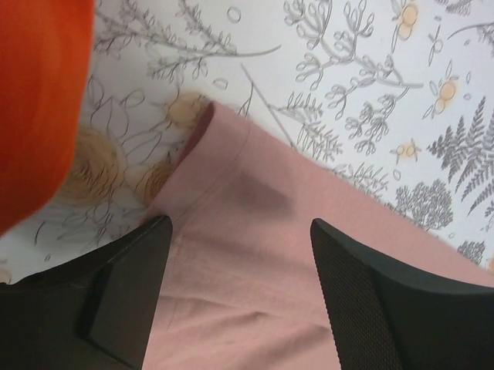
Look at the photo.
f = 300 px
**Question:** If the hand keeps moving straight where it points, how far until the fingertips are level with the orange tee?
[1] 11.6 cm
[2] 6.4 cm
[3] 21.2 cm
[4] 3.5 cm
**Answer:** [4] 3.5 cm

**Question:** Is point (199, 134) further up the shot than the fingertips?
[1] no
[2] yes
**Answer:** [2] yes

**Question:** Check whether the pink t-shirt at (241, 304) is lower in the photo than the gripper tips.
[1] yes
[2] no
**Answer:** [1] yes

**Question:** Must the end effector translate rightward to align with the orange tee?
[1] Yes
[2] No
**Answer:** [2] No

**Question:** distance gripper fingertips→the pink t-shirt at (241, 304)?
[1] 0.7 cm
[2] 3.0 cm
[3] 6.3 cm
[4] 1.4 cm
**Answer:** [3] 6.3 cm

